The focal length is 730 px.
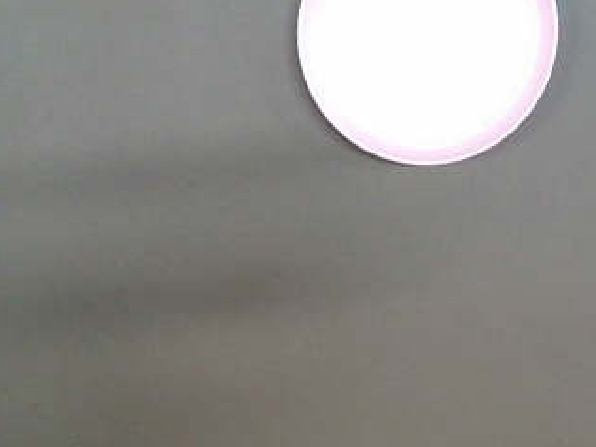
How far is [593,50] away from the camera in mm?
558

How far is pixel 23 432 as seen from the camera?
67.8cm

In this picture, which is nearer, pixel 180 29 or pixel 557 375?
pixel 180 29

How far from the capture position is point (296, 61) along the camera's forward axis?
0.579 metres

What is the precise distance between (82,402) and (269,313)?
0.188 meters

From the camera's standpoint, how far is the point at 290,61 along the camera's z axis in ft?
1.901

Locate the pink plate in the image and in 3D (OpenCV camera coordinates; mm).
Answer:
[428,31], at (101, -149, 557)

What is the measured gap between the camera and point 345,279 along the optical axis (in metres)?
0.620

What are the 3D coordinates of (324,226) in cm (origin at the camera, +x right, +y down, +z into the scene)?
(2.3, 0.2, 61.0)

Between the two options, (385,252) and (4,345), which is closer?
(385,252)

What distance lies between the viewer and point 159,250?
2.054 ft

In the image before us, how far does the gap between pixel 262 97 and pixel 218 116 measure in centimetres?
3.8

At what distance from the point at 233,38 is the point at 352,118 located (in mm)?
113

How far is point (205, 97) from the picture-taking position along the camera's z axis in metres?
0.592

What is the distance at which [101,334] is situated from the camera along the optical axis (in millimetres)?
649

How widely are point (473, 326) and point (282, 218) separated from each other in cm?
18.8

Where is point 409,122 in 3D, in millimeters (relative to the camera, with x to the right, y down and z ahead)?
(89, -80, 573)

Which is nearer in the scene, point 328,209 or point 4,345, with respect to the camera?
point 328,209
